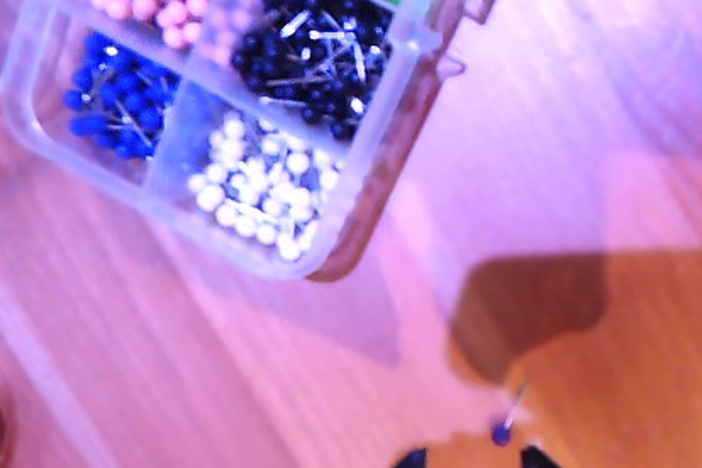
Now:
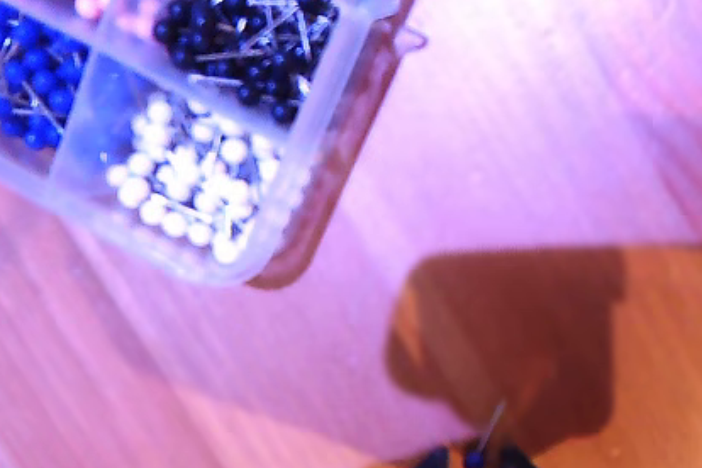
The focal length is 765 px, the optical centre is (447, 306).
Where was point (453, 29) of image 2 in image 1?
[488, 57]
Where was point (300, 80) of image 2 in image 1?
[355, 101]
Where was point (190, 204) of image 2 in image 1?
[259, 207]
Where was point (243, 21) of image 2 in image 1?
[307, 51]
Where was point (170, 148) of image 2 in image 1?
[242, 159]
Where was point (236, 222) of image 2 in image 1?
[298, 224]
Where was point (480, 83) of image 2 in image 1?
[511, 104]
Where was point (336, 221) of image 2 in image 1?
[383, 222]
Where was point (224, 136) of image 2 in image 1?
[290, 150]
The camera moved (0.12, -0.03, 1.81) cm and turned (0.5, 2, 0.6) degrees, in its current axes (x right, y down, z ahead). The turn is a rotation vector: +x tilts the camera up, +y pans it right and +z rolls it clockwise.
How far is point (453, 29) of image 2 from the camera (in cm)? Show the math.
In image 1: (488, 57)
Lens distortion: small
Corrected for the turn = (488, 57) rotated by (-0.5, -2, -0.6) degrees = (459, 64)
Disparity in y = 64 - 29 = 35 px
Pixels from centre = 64 - 306 = -242 px
Depth = (focal length · move down - pixels from centre · move ahead) / disparity = (765 · (-0.03) - (-242) · 1.81) / 35 = (-22.95 - (-438.02)) / 35 = 415.07 / 35 = 11.9 cm
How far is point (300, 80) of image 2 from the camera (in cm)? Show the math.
In image 1: (355, 101)
Lens distortion: small
Corrected for the turn = (355, 101) rotated by (-0.5, -2, -0.6) degrees = (326, 108)
Disparity in y = 108 - 80 = 28 px
Pixels from centre = 108 - 306 = -198 px
Depth = (focal length · move down - pixels from centre · move ahead) / disparity = (765 · (-0.03) - (-198) · 1.81) / 28 = (-22.95 - (-358.38)) / 28 = 335.43 / 28 = 12.0 cm
